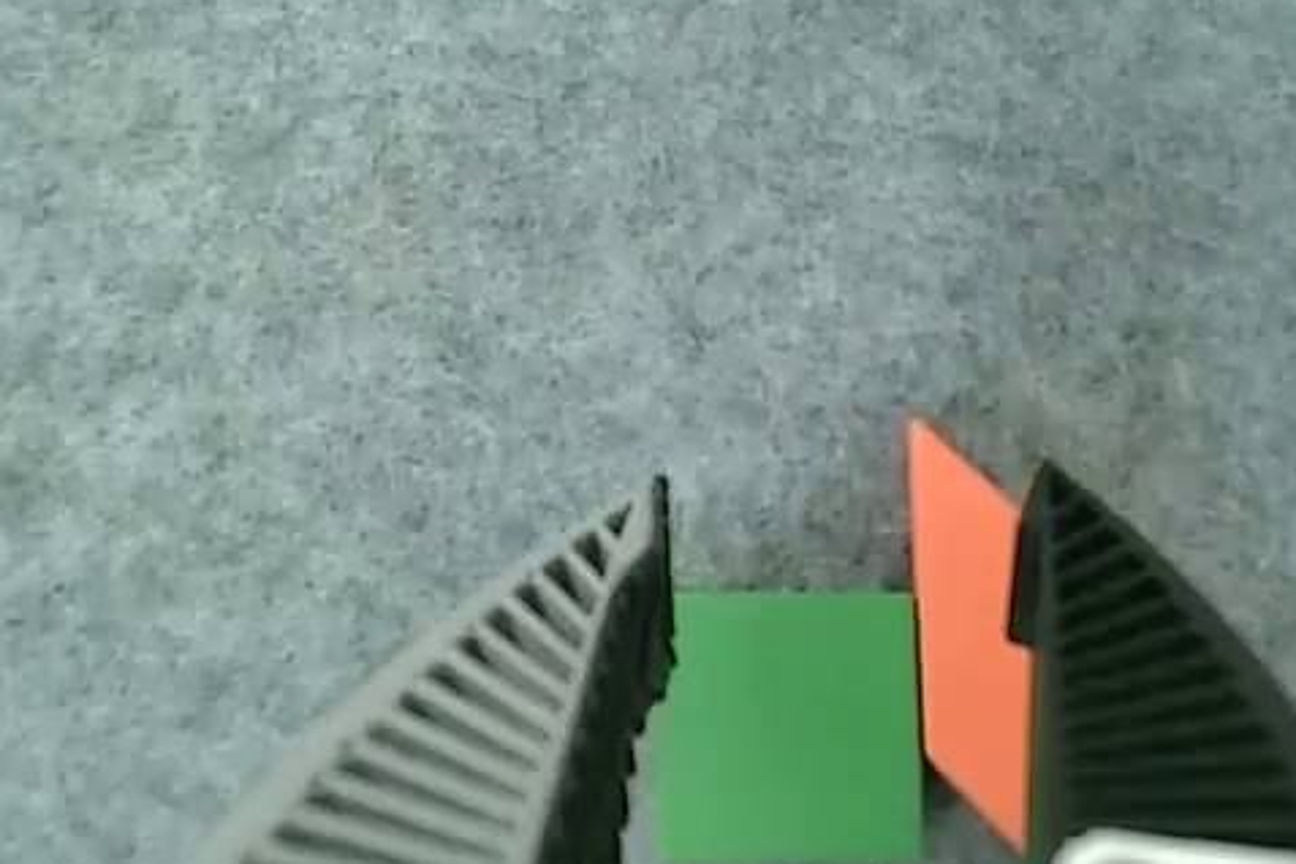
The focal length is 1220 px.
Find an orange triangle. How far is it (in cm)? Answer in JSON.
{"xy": [976, 677], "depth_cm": 16.7}
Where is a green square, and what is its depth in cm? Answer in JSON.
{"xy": [789, 718], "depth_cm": 16.5}
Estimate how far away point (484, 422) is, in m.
0.186
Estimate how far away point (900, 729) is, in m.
0.165
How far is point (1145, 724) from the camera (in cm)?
9.3
